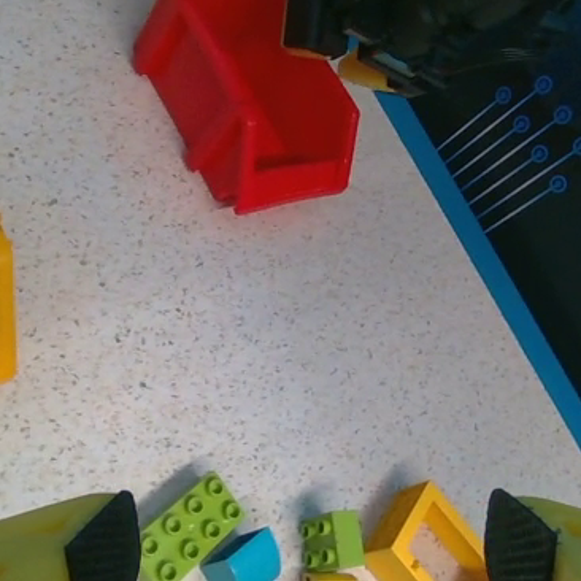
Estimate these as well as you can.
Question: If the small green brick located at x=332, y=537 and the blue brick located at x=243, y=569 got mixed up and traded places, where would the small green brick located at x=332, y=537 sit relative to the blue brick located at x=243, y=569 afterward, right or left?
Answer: Left.

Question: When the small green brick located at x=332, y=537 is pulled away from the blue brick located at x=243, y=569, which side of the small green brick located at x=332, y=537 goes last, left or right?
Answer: Left.

